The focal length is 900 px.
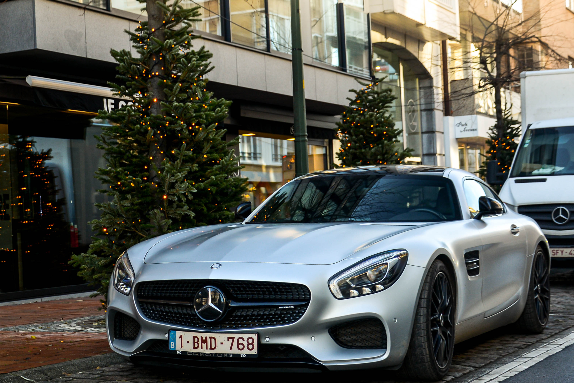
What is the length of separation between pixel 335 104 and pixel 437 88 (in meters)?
11.6

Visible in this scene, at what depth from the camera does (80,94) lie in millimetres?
12847

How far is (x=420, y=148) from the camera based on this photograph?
30.4 m

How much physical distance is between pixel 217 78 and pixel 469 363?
32.6 ft

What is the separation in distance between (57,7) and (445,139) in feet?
68.6

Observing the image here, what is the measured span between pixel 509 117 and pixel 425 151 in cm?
560

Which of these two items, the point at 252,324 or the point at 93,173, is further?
the point at 93,173

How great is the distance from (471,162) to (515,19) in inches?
221

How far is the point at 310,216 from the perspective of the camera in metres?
6.77

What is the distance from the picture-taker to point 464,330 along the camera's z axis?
6.38 meters

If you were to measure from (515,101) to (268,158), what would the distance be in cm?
1954

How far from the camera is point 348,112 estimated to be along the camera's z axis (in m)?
17.9

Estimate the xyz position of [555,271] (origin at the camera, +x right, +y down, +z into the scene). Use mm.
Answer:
(4404, 1314, 14723)

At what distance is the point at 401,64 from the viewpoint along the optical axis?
95.9 feet

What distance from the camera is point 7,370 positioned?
248 inches

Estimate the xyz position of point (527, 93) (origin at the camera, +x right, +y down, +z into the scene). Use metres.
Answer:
(3.83, -1.56, 14.37)

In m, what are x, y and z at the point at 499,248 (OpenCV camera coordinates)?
(1.67, 0.45, 7.08)

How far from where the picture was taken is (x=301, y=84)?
13112 mm

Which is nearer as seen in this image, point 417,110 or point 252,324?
point 252,324

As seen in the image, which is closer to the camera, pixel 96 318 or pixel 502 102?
pixel 96 318

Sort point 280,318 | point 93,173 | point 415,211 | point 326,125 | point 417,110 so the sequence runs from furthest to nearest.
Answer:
point 417,110, point 326,125, point 93,173, point 415,211, point 280,318

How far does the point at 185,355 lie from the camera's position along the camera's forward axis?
5.58 meters

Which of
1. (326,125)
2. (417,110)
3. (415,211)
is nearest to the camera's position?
(415,211)
